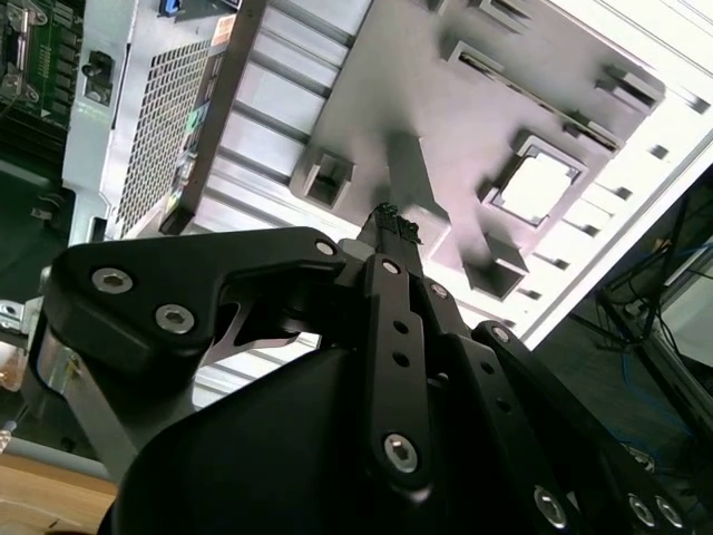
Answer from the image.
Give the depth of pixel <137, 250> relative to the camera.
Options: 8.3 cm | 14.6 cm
8.3 cm
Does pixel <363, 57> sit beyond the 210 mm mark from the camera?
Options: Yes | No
Yes
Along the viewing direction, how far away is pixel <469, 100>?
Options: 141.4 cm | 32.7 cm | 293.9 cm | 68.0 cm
32.7 cm
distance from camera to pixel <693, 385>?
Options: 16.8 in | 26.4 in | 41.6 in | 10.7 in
41.6 in
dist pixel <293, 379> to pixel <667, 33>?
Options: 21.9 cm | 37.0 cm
37.0 cm
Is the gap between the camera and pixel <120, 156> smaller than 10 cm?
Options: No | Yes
No
